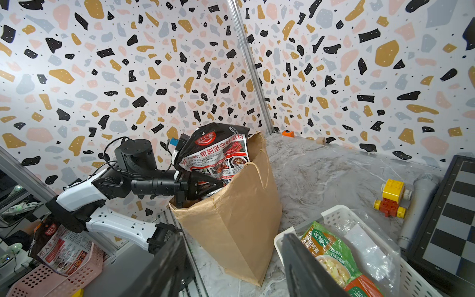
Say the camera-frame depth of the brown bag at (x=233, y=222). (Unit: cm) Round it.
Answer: around 36 cm
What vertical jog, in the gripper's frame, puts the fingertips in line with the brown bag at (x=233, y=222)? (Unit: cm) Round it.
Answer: 21 cm down
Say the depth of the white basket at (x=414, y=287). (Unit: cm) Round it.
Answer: around 30 cm
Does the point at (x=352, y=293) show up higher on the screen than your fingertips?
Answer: no
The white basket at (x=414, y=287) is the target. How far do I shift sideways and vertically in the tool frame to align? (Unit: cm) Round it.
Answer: 33 cm right / 26 cm down
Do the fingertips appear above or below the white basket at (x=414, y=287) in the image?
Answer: above
